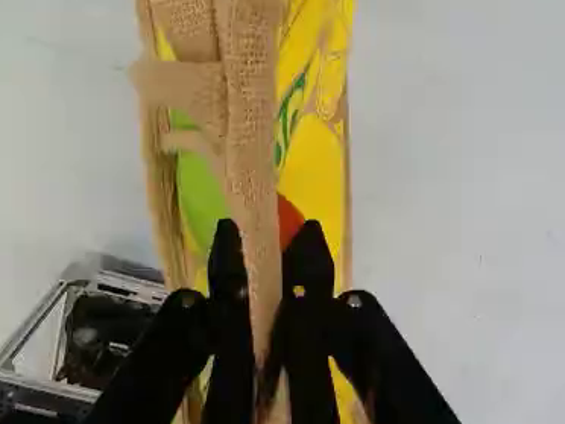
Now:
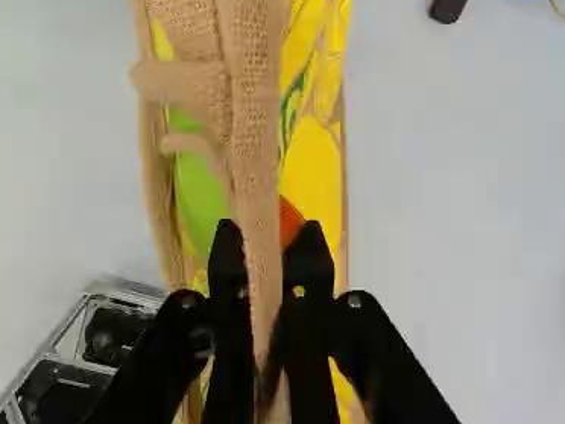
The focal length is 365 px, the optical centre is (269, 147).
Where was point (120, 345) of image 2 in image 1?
[108, 343]
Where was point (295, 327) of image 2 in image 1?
on the gripper
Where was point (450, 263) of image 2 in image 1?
[518, 246]
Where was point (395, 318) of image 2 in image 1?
[443, 307]
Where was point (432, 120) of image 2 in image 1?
[518, 62]
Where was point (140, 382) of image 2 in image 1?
on the gripper
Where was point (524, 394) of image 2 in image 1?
out of view
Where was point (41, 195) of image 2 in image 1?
[3, 155]
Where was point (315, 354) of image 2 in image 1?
on the gripper
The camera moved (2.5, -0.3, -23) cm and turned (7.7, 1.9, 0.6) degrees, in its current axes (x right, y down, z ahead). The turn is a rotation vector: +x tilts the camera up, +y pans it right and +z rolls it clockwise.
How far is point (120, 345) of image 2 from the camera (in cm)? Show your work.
Match in image 1: (108, 343)
Lens distortion: small
Without the rotation = (108, 343) rotated by (-7.7, -1.9, -0.6) degrees = (81, 418)
Parallax in y = 418 - 345 = 73 px
Pixels from centre = 418 - 147 = 271 px
Depth = (focal length × move down - pixels from centre × move ahead) / parallax = (365 × (-0.3) - 271 × (-23)) / 73 = (-109.5 - (-6233)) / 73 = 6123.5 / 73 = 83.9 cm
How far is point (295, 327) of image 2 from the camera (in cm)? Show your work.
Match in image 1: it moves with the camera, so can't triangulate
Depth ≈ 11.6 cm
